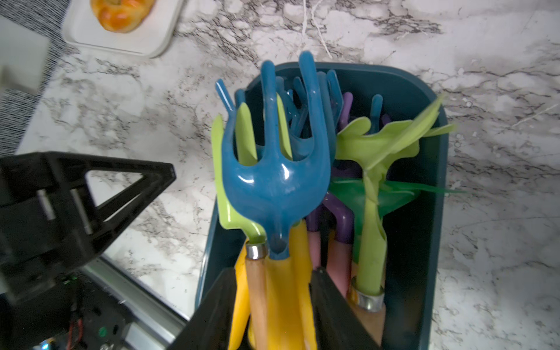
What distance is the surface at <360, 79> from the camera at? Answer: Approximately 6.4 in
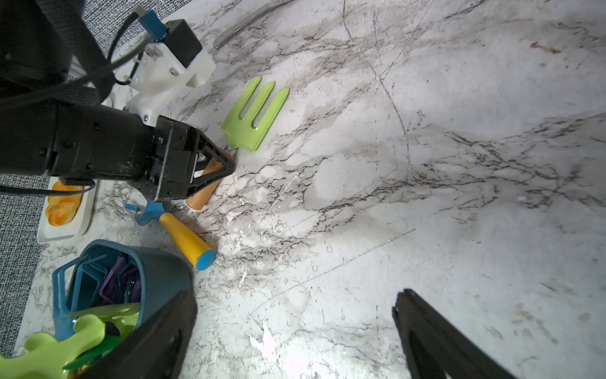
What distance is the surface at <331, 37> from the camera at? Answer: Approximately 10.3 in
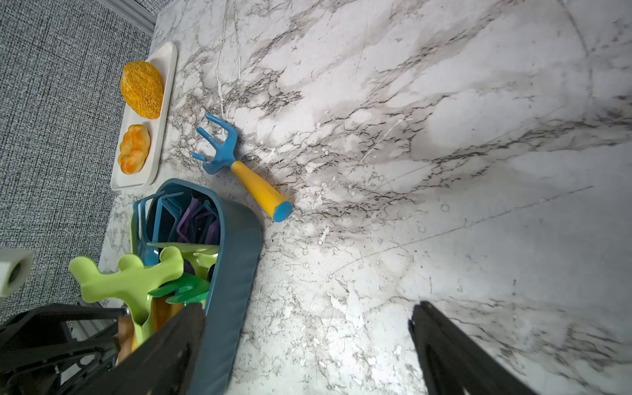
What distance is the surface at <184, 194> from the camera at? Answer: Approximately 10.6 in
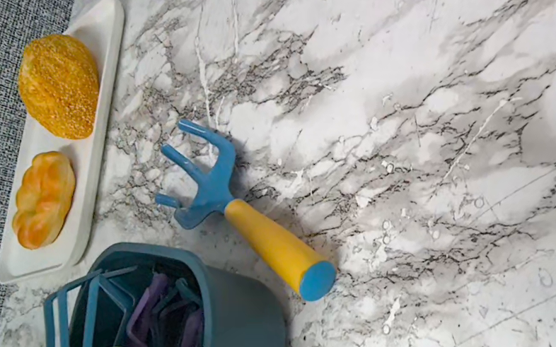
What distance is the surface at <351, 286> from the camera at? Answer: Approximately 11.0 in
